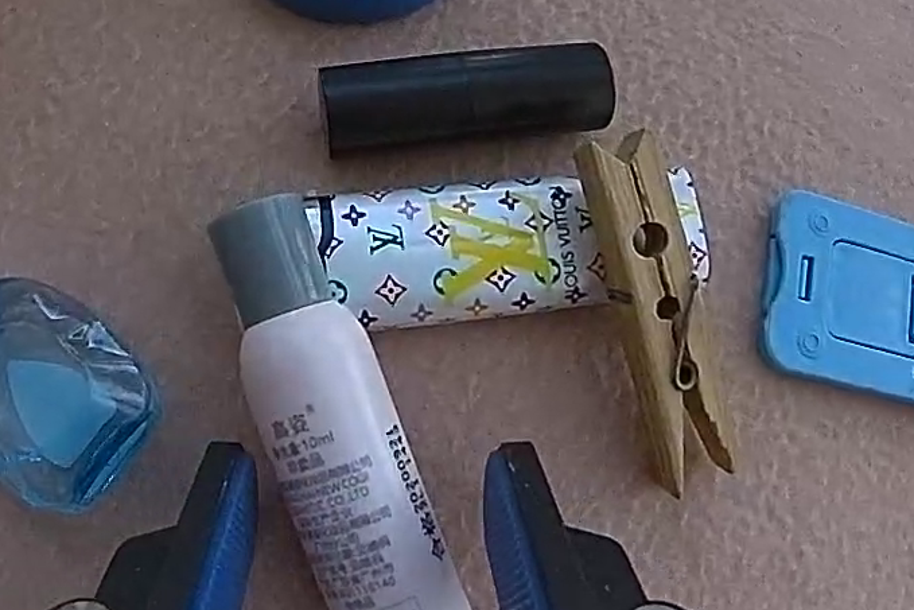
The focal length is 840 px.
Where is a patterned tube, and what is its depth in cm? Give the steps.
Location: (473, 259)
Edges: (452, 183), (463, 321)
Span in pixels = sqrt((463 - 452)^2 + (321 - 183)^2) = 138 px
True span: about 2.3 cm
Depth = focal length * true span / span in pixels = 840 * 2.3 / 138 = 14.0 cm
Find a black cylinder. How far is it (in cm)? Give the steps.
Location: (465, 97)
Edges: (463, 51), (473, 140)
Span in pixels = sqrt((473 - 463)^2 + (140 - 51)^2) = 90 px
True span: about 1.5 cm
Depth = focal length * true span / span in pixels = 840 * 1.5 / 90 = 14.0 cm
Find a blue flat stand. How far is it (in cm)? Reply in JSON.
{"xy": [910, 306], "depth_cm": 14.1}
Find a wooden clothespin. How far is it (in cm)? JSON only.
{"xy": [658, 313], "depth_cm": 12.9}
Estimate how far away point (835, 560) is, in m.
0.13
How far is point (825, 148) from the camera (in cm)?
15.6
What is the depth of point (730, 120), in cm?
15.7
